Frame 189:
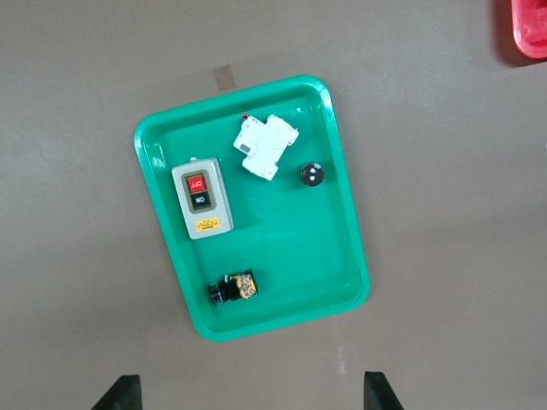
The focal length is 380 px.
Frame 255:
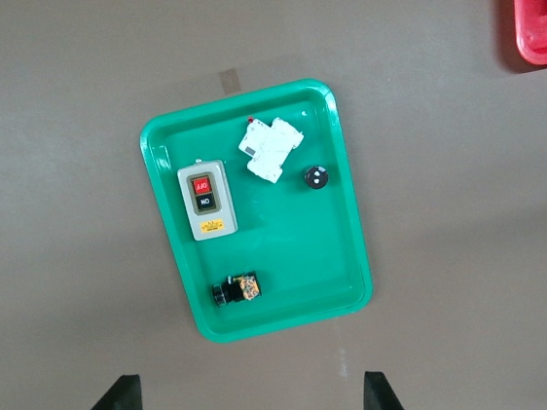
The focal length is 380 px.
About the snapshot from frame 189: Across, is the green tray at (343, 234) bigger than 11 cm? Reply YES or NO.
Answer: YES
